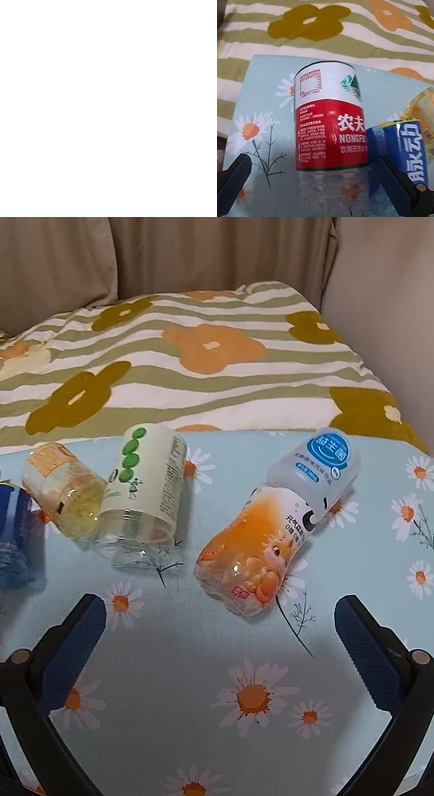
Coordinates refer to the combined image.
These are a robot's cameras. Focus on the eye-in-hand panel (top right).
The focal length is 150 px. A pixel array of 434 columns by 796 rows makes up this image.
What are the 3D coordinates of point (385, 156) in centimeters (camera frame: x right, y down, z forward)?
(4.6, 3.6, 10.2)

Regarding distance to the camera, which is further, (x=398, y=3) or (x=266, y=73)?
(x=398, y=3)

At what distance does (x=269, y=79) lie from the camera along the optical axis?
0.176 m

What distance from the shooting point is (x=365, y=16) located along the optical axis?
0.483 meters

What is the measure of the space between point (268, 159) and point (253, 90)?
0.086m

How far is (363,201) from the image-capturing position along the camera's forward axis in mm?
142

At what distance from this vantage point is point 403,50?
46.1cm

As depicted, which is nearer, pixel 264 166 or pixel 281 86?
pixel 264 166

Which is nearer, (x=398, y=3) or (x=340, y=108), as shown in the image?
(x=340, y=108)

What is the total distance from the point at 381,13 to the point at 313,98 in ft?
2.249

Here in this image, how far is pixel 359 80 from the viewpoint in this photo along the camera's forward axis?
0.194 m

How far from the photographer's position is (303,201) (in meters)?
0.134

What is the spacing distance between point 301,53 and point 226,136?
1.322ft

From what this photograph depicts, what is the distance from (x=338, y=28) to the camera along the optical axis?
445mm

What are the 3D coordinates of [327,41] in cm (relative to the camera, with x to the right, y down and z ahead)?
(0.9, -20.9, 42.6)

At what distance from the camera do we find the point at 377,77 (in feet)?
0.659

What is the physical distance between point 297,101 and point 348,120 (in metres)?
0.048
